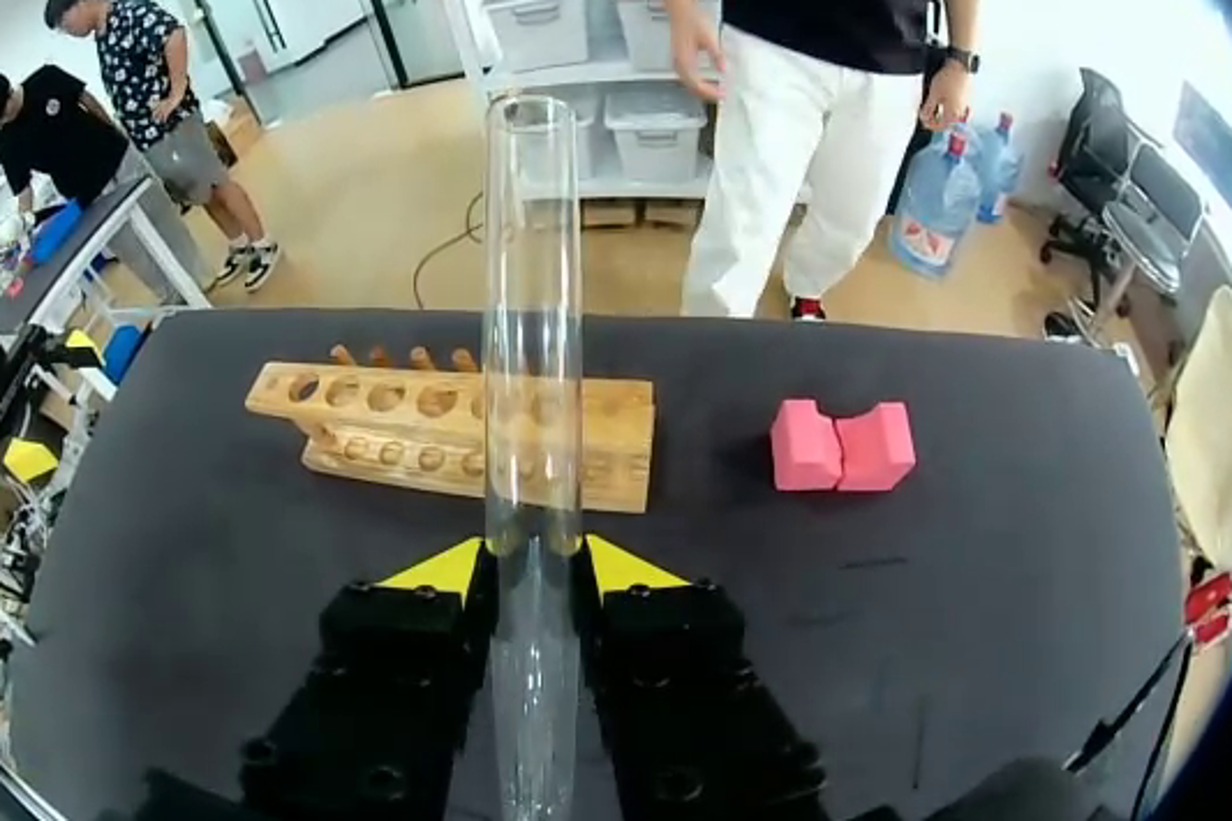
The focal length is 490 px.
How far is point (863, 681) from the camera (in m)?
0.184
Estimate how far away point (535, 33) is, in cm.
111.1
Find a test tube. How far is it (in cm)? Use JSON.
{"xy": [535, 271], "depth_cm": 10.7}
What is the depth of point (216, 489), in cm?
32.7
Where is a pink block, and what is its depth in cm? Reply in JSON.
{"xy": [805, 445], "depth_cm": 24.2}
